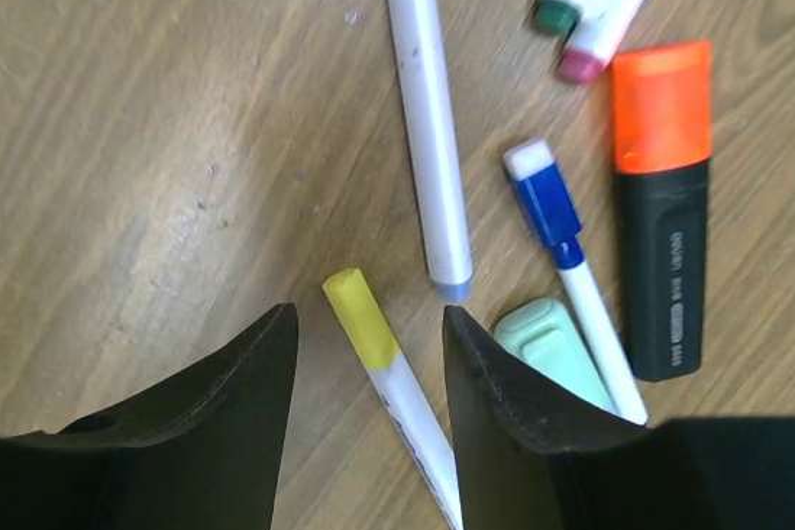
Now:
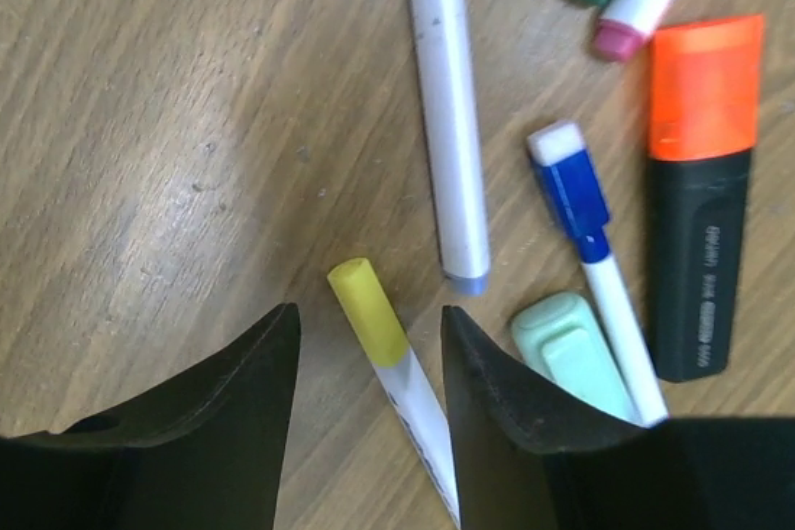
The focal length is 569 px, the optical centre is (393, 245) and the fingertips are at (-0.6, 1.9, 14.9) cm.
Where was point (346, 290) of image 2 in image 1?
[340, 298]
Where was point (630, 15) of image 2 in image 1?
[591, 43]
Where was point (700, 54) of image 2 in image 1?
[655, 76]
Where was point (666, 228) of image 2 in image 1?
[634, 235]
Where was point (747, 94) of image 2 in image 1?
[700, 112]
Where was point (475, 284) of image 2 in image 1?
[458, 290]
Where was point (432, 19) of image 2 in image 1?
[412, 50]
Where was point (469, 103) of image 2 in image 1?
[448, 124]
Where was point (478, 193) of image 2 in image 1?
[459, 205]
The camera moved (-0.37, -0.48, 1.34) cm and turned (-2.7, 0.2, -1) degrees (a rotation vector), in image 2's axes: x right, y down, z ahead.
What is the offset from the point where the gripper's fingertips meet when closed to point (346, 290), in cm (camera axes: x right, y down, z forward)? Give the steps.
Match in image 1: (340, 298)
Lens distortion: small
With the camera's turn undone = (340, 298) rotated by (2.7, -0.2, 1) degrees = (337, 270)
Disparity in y = 270 - 290 = -20 px
Pixels from centre = 270 - 245 = 25 px
Depth = (focal length × move down - pixels from centre × move ahead) / disparity = (569 × (-0.48) - 25 × 1.34) / (-20) = (-273.12 - 33.5) / (-20) = -306.62 / (-20) = 15.3 cm
Right of the camera = (x - centre x) × depth / focal length = (346 - 393) × 15.3 / 569 = -1.3 cm
Down from the camera = (y - centre y) × depth / focal length = (290 - 245) × 15.3 / 569 = 1.2 cm
From the fingertips = (right, down, depth) - fingertips = (-1.3, 1.2, 15.3) - (-0.6, 1.9, 14.9) = (-0.7, -0.7, 0.4) cm
Between the fingers? maybe
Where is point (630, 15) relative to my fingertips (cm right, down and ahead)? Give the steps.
Match in image 1: (591, 43)
Lens distortion: small
With the camera's turn undone = (591, 43) rotated by (2.7, -0.2, 1) degrees = (596, 16)
Disparity in x = 596 - 630 = -34 px
Pixels from centre = 596 - 393 = 203 px
Depth = (focal length × move right - pixels from centre × move ahead) / disparity = (569 × (-0.37) - 203 × 1.34) / (-34) = (-210.53 - 272.02) / (-34) = -482.55 / (-34) = 14.2 cm
Right of the camera = (x - centre x) × depth / focal length = (630 - 393) × 14.2 / 569 = 5.9 cm
Down from the camera = (y - centre y) × depth / focal length = (15 - 245) × 14.2 / 569 = -5.7 cm
From the fingertips = (right, down, depth) - fingertips = (5.9, -5.7, 14.2) - (-0.6, 1.9, 14.9) = (6.5, -7.6, -0.7) cm
Between the fingers? no
